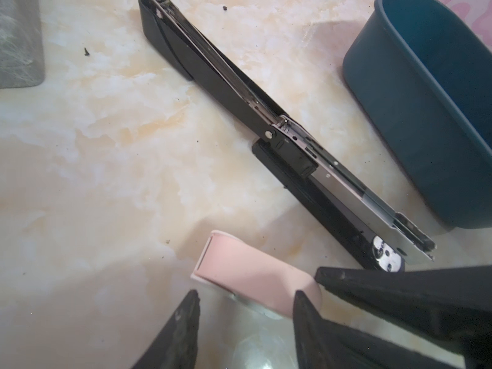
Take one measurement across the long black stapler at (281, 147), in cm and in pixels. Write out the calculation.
Physical size ≈ 26.5 cm
Edges: (141, 19), (407, 262)
Apparent size = √((407 - 141)² + (262 - 19)²) = 360 px
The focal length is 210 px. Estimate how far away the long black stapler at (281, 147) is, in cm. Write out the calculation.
Distance from the camera = focal length × physical size / apparent size = 210 × 26.5 / 360 = 15.5 cm
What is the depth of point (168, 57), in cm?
17.4
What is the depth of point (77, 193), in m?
0.12
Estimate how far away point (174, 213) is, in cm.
13.5
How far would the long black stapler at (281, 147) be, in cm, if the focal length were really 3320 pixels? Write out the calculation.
Distance from the camera = focal length × physical size / apparent size = 3320 × 26.5 / 360 = 244.4 cm
